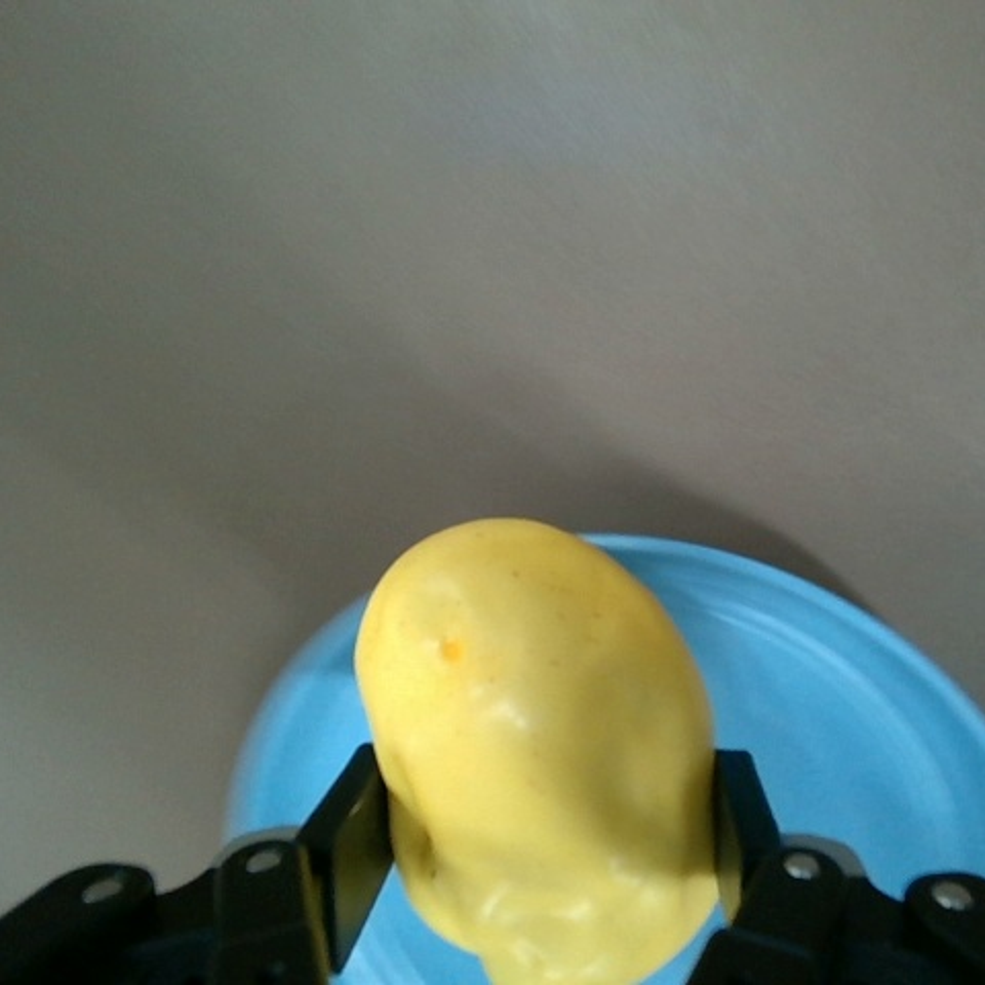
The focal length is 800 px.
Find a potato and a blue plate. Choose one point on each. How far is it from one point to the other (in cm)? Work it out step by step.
Potato: pixel (532, 686), depth ≈ 12.8 cm
Blue plate: pixel (879, 760), depth ≈ 19.5 cm
Gap across the image ≈ 8.6 cm
Depth gap = 19.5 − 12.8 = 6.7 cm
Distance = √(gap across the image² + depth gap²) = √(8.6² + 6.7²) = 10.9 cm
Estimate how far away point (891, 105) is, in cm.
17.4
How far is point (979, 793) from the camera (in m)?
0.191
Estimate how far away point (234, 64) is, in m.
0.196
